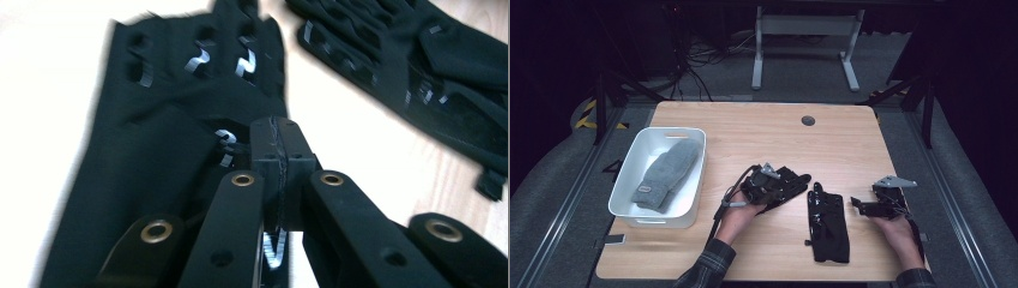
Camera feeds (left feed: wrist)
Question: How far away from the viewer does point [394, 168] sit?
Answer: Estimated at 149 mm.

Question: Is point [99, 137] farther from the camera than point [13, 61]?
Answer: No.

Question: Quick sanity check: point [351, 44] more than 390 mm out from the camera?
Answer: No.

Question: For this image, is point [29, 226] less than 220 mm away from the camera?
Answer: Yes.

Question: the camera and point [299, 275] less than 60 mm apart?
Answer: No.

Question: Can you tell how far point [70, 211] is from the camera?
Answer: It's about 105 mm away.

